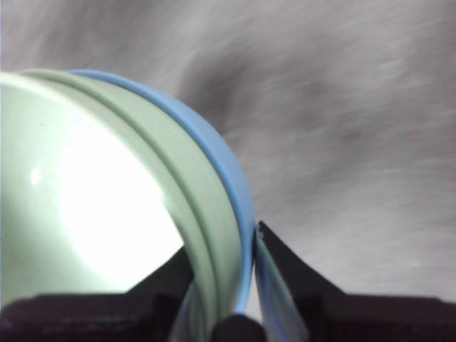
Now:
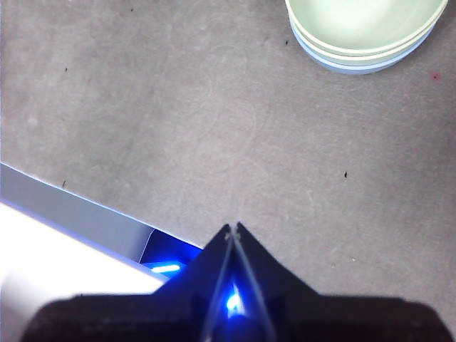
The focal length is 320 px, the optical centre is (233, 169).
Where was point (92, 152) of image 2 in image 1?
hidden
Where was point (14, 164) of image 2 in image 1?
out of view
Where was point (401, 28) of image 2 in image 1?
out of view
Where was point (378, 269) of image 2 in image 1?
out of view
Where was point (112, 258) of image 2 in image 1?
out of view
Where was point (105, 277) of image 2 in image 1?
out of view
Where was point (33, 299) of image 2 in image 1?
out of view
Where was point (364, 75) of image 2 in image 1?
out of view
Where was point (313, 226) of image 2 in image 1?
out of view
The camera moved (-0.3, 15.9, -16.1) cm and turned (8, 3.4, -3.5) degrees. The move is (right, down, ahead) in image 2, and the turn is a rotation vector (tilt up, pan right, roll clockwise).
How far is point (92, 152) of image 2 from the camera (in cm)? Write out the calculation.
Same point in image 1: hidden, so can't triangulate
Depth by eye ≈ 41.5 cm
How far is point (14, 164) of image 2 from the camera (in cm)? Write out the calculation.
Same point in image 1: out of view, so can't triangulate
Depth by eye ≈ 44.3 cm
